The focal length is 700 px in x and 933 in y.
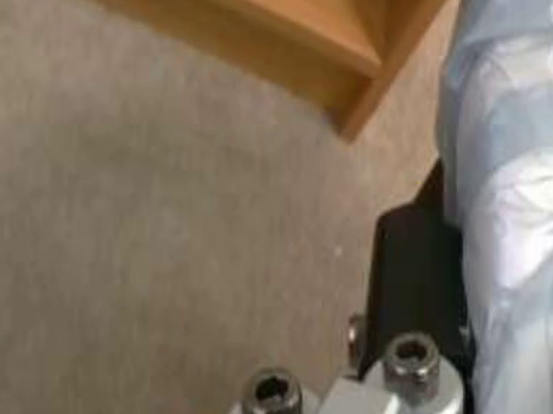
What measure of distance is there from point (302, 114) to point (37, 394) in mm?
219

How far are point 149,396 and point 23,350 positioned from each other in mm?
65

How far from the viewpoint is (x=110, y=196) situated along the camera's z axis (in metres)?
0.440

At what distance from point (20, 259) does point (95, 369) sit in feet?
0.196

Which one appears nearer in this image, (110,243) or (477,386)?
(477,386)

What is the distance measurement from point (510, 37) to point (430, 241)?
30 mm

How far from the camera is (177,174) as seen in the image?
46.0 cm

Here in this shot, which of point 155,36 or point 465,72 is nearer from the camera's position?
point 465,72

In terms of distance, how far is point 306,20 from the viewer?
1.467 ft

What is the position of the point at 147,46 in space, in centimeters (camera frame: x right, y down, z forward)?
(-8.1, -8.0, 48.2)

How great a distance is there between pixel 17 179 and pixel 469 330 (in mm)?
365

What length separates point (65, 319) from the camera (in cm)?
40.9

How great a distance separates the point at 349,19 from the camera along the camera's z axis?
463mm

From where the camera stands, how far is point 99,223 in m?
0.433

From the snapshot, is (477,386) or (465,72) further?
(465,72)

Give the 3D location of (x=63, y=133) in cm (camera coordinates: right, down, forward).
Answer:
(-12.1, -3.3, 44.3)

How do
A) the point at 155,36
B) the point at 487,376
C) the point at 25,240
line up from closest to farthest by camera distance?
the point at 487,376 → the point at 25,240 → the point at 155,36

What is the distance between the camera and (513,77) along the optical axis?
0.110 m

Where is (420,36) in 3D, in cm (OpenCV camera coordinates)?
(9.1, -8.1, 43.2)

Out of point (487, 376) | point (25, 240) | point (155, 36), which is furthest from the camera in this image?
point (155, 36)

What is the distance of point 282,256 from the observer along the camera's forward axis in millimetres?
467

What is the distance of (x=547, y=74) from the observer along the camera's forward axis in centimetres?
10.9

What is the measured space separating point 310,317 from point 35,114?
0.613ft
